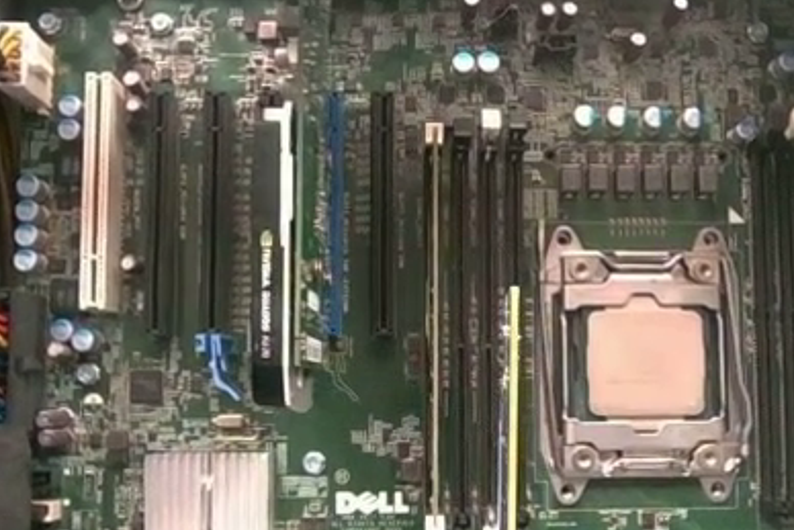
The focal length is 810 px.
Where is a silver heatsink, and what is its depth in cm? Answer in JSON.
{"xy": [205, 498], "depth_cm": 28.6}
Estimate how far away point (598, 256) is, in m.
0.301
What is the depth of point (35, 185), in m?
0.290
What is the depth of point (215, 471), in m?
0.286
